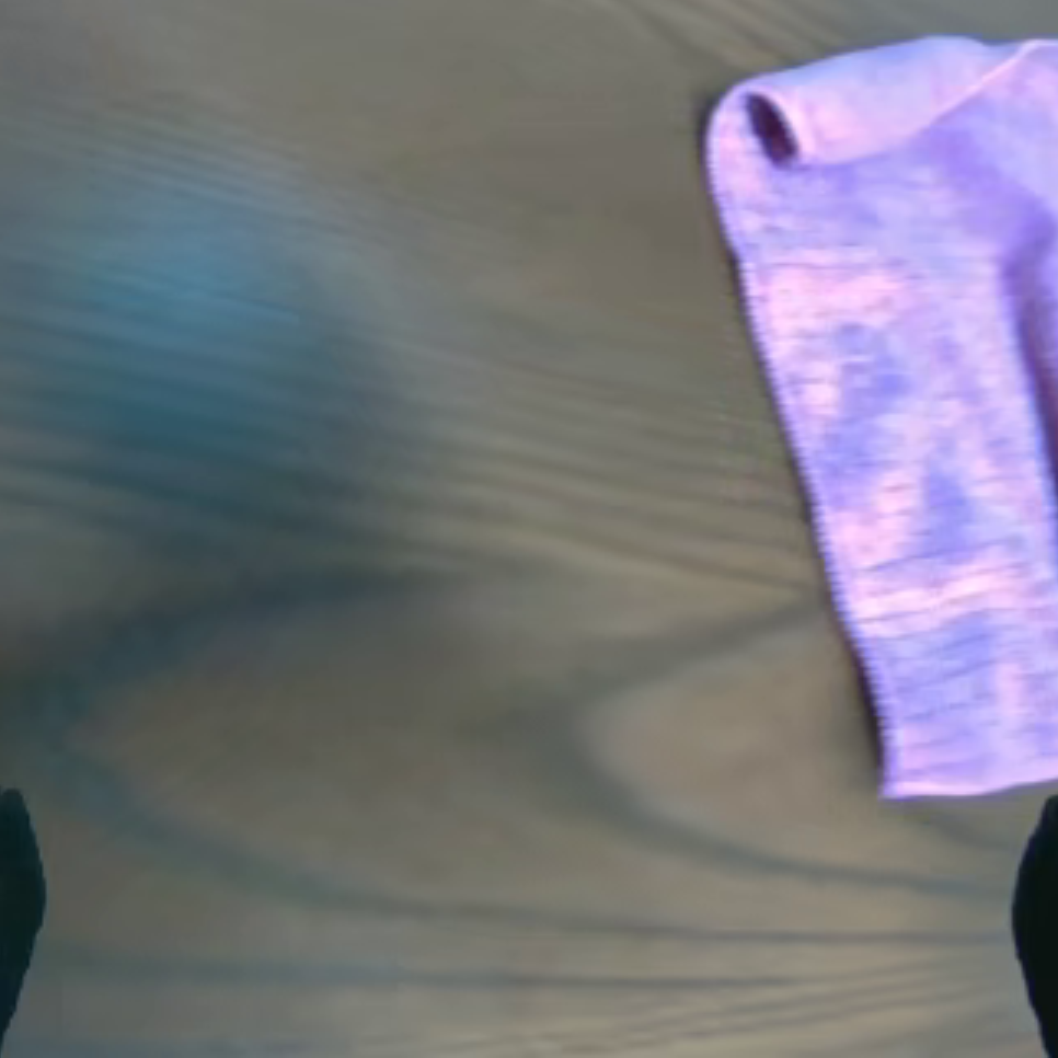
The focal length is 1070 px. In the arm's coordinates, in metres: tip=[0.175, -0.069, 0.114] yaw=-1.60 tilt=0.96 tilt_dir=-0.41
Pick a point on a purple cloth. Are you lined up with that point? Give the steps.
Purple cloth: at (951, 175)
Going straight down, the gripper lands at: (178, 884)
Offset right in the image: about 0.240 m
Offset up in the image: about 0.248 m
Image right, in the arm's axes = (cos(yaw), sin(yaw)) = (cos(-1.60), sin(-1.60)) = (-0.029, -1.000)
Image up, in the arm's axes = (-sin(yaw), cos(yaw)) = (1.000, -0.029)
Move = offset right * image right + offset up * image up = 0.240 * (-0.029, -1.000) + 0.248 * (1.000, -0.029) = (0.241, -0.247) m
New position = tip + move = (0.175, -0.069) + (0.241, -0.247) = (0.416, -0.316) m
Distance to move = sqrt(0.241^2 + (-0.247)^2) = 0.345 m
Lined up (within 0.02 m)? 0.345 >= 0.02, so no
